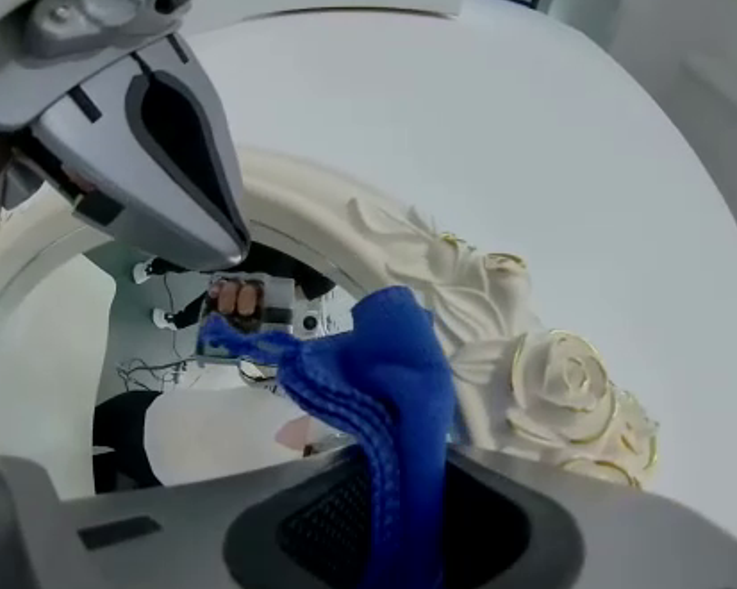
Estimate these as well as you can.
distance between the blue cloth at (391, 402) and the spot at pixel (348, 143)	19.5 centimetres.
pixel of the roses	(563, 388)
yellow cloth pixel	No yellow cloth in this image.
